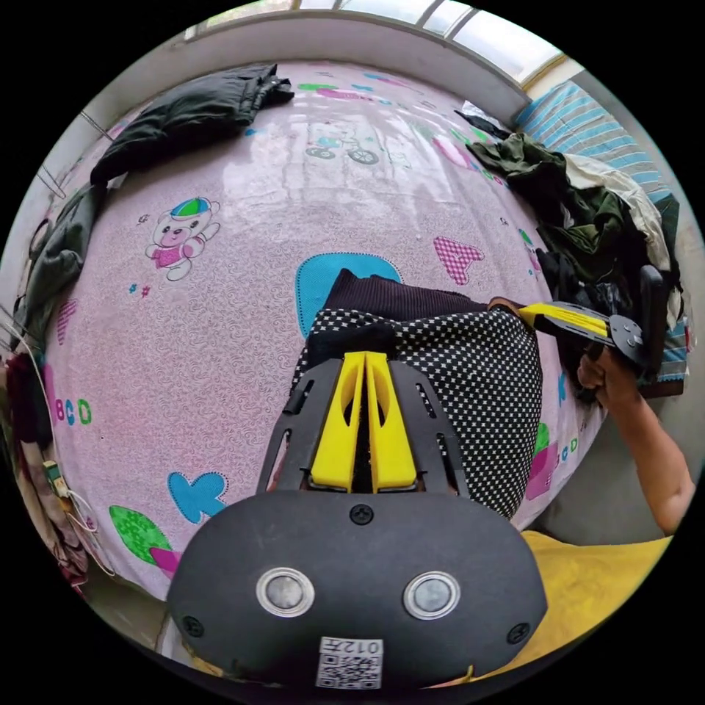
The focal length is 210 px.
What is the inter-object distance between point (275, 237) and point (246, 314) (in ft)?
0.377

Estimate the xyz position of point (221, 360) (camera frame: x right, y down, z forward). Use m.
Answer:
(-0.154, 0.003, 0.205)

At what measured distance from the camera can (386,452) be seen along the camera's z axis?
0.070 metres

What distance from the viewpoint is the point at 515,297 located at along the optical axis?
1.115 feet

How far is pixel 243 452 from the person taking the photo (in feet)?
0.649

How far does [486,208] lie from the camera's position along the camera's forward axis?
358 millimetres

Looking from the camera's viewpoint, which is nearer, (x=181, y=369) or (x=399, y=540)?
(x=399, y=540)

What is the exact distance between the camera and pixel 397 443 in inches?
2.88

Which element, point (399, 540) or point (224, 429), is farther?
point (224, 429)

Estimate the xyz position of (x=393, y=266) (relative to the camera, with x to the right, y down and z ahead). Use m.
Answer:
(0.052, -0.131, 0.274)

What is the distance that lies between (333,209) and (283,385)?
10.30 inches

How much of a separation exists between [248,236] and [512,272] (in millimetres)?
502

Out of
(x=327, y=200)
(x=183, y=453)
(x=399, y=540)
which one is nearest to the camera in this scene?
(x=399, y=540)

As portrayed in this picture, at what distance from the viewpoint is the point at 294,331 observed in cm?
22.8

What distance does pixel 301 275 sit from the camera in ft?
0.786

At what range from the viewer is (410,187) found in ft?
0.999

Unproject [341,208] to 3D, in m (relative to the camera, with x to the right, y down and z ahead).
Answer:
(-0.024, -0.229, 0.265)

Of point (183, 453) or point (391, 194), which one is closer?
point (183, 453)

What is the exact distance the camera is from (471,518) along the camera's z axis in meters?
0.043

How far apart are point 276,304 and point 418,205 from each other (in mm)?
304

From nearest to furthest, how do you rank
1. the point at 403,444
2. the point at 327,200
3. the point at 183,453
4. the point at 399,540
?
the point at 399,540 → the point at 403,444 → the point at 183,453 → the point at 327,200

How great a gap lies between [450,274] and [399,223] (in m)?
0.116

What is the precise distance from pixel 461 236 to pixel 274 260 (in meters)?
0.330
